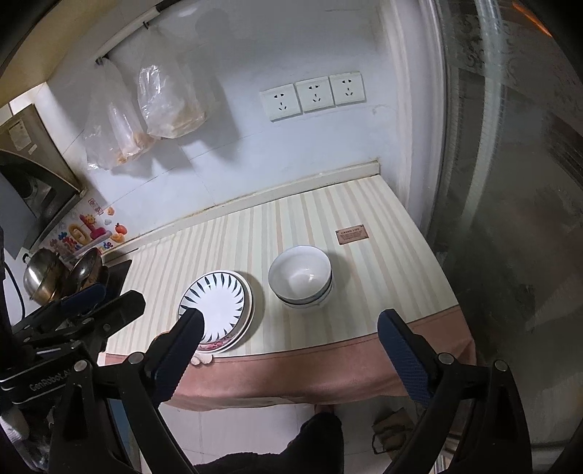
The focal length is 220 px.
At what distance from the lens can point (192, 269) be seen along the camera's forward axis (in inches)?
24.25

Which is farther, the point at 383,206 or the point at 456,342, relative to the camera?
the point at 383,206

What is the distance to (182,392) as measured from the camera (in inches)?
15.03

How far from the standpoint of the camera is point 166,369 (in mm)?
71

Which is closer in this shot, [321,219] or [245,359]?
[245,359]

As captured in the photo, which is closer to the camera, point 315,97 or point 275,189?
point 315,97

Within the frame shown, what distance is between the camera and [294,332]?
1.386 feet

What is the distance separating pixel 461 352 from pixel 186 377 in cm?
57.7

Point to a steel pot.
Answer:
[40,277]

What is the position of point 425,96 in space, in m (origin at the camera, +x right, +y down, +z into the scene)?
(0.293, -0.331, 0.345)

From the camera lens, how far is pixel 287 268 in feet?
1.51

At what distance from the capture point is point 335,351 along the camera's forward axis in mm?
377

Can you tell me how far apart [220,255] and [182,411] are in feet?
3.96

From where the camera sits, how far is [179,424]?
975 millimetres

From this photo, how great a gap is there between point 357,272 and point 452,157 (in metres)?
0.35

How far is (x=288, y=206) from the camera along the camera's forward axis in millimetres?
669

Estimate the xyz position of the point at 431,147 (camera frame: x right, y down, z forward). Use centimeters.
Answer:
(34.0, -24.4, 43.1)

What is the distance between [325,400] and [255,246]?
0.41 m
